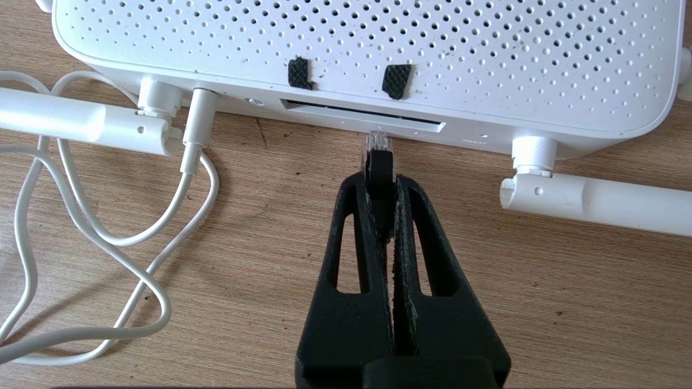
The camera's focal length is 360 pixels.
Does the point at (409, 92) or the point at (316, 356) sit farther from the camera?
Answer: point at (409, 92)
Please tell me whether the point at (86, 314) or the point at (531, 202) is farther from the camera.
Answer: point at (86, 314)
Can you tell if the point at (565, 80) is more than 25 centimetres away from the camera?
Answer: no
